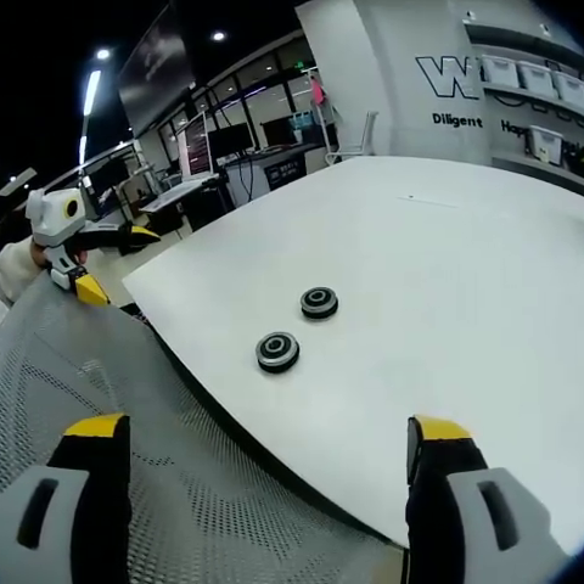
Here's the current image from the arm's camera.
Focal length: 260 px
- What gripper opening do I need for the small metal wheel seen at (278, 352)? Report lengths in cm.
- about 4 cm
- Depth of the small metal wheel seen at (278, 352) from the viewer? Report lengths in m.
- about 0.25 m
